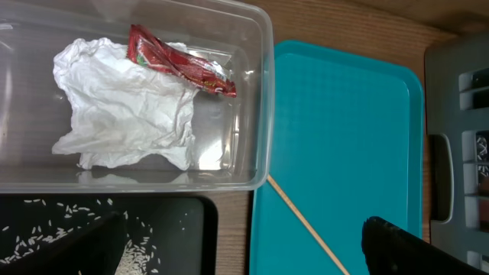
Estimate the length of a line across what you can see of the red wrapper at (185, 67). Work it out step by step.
Physical size ≈ 13.1 cm
Edges: (129, 39), (235, 92)
Apparent size = √((235 - 129)² + (92 - 39)²) = 119 px
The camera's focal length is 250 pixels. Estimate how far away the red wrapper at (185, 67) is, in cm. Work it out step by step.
Depth = focal length · physical size / apparent size = 250 · 13.1 / 119 = 27.5 cm
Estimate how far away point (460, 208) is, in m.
0.397
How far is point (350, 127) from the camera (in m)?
0.401
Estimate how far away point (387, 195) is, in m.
0.413
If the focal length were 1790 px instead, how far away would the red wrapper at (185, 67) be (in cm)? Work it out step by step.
Depth = focal length · physical size / apparent size = 1790 · 13.1 / 119 = 197.1 cm
